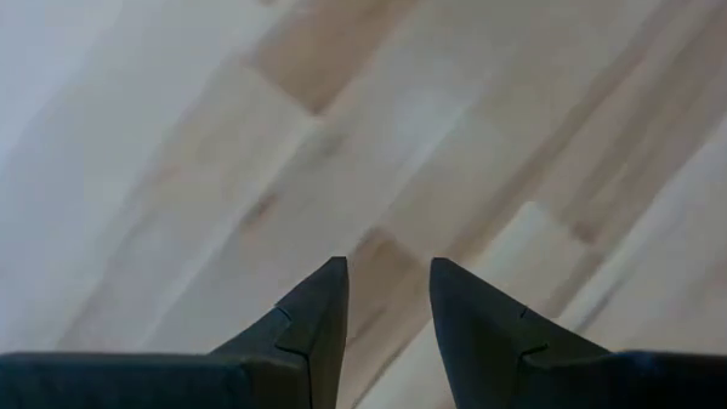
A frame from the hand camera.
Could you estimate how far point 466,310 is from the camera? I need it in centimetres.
About 7.9 cm.
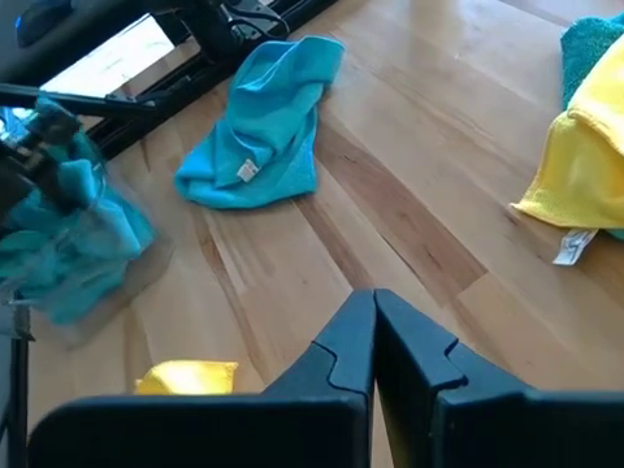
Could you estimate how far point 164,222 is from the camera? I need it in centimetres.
About 47.6 cm.
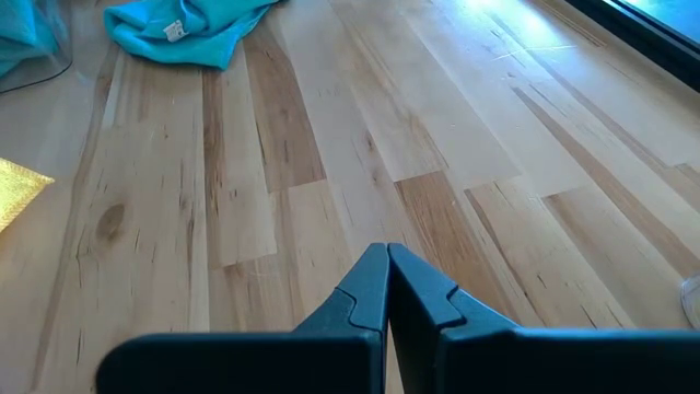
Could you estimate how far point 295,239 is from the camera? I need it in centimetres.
About 22.9 cm.
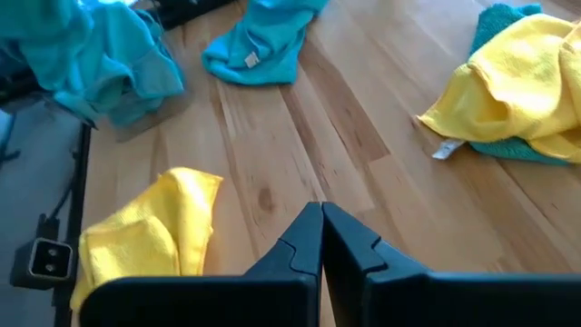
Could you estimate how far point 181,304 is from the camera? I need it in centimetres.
About 3.4 cm.
